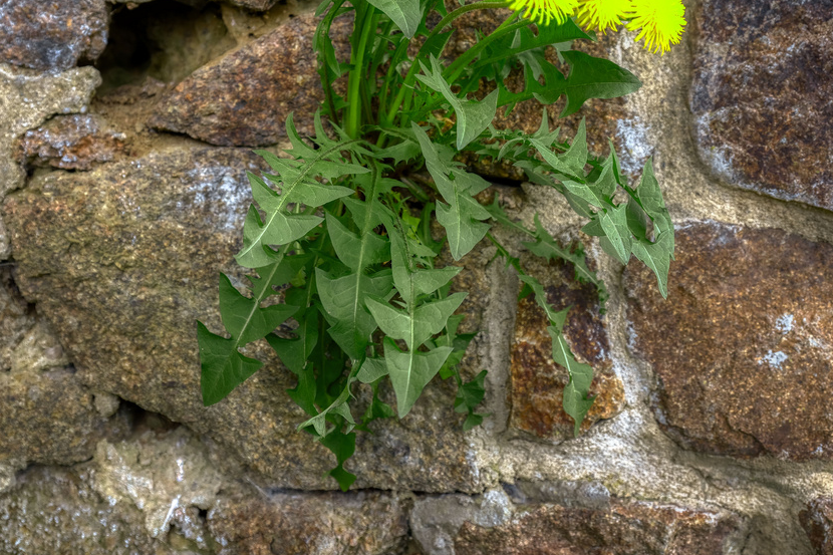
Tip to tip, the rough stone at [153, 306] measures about 30 cm.
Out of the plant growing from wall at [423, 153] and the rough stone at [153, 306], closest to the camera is the plant growing from wall.
